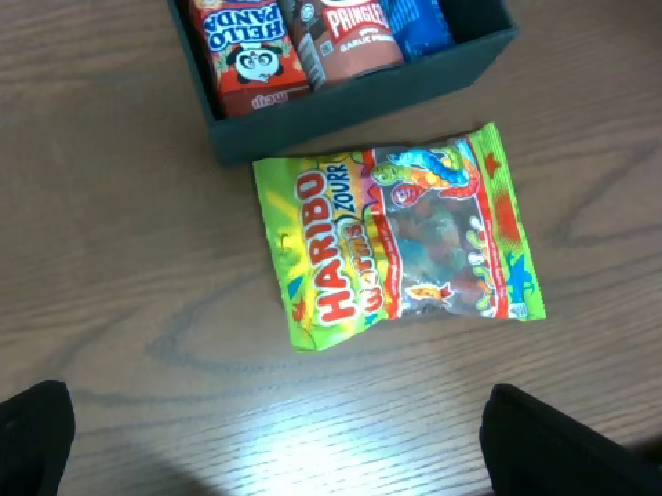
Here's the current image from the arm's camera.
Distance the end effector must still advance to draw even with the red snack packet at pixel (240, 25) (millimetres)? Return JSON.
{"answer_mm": 266}
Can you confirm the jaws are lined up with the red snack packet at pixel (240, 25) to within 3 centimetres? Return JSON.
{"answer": false}
